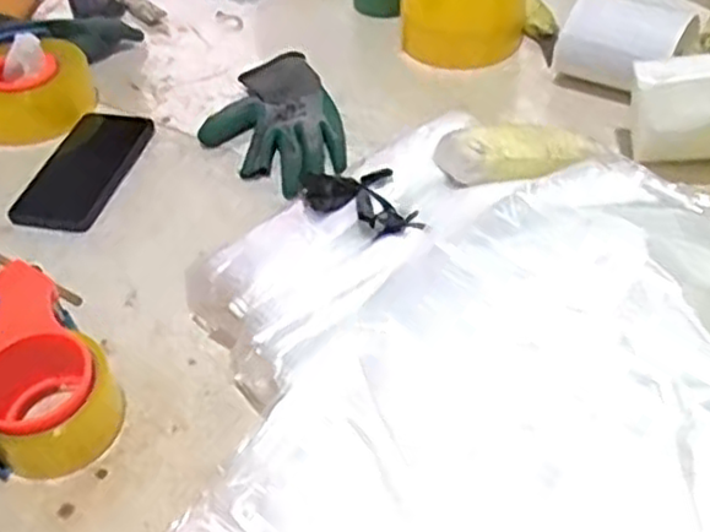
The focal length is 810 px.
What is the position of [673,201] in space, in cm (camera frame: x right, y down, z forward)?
(25.3, -5.1, 64.5)

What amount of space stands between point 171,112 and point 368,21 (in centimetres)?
31.7

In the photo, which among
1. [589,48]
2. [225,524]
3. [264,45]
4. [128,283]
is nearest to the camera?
[225,524]

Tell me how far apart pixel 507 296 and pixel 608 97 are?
15.69 inches

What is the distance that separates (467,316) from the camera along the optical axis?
55.6cm

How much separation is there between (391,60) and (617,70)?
0.291 m

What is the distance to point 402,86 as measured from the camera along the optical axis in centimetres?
101.4

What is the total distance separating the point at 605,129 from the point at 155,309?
496 millimetres

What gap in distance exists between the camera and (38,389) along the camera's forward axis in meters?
0.573

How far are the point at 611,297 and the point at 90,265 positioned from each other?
0.424m

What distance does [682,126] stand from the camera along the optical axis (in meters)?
0.726

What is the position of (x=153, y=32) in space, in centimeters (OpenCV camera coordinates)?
(-24.5, -28.4, 97.9)

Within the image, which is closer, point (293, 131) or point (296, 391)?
point (296, 391)

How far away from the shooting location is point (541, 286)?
569mm

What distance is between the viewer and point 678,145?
744 mm

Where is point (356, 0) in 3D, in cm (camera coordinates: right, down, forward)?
(0.1, -33.3, 101.2)

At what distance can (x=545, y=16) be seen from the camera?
94.2 centimetres

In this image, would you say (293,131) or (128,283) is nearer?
(128,283)

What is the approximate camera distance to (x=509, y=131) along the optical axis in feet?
2.375

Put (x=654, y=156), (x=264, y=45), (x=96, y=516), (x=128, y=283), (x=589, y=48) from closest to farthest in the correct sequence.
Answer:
(x=96, y=516) → (x=128, y=283) → (x=654, y=156) → (x=589, y=48) → (x=264, y=45)

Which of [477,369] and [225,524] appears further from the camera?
[477,369]

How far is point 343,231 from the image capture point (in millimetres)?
633

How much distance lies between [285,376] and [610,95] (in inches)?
20.75
